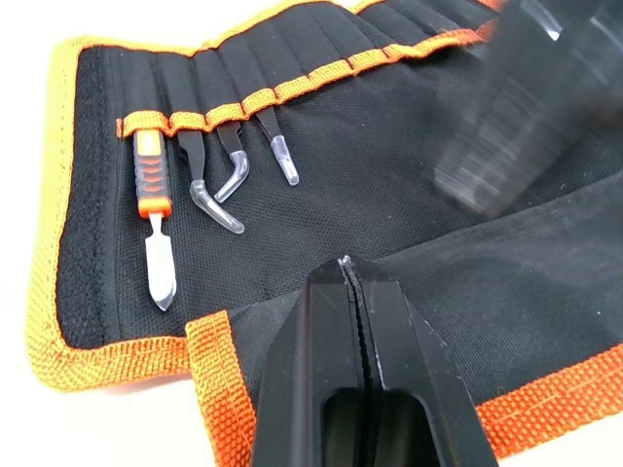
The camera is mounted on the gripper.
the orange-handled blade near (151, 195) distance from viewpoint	120 millimetres
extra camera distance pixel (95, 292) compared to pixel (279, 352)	33 millimetres
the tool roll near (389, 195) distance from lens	122 millimetres
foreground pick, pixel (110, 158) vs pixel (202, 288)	pixel (202, 288)
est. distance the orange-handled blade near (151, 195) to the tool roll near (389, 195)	75 millimetres
